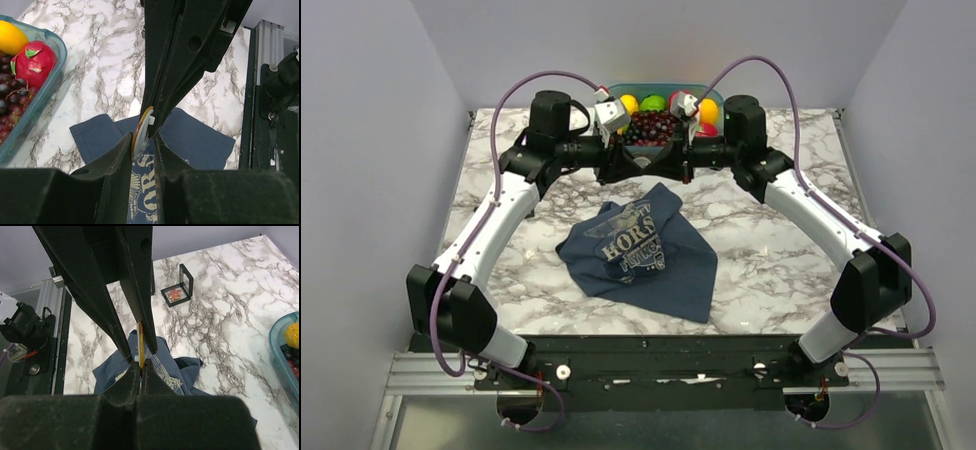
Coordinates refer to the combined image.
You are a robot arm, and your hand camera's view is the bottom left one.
Which one are the fingertips closer to: the dark blue garment at (x=173, y=371) or the brooch at (x=140, y=343)?
Answer: The brooch
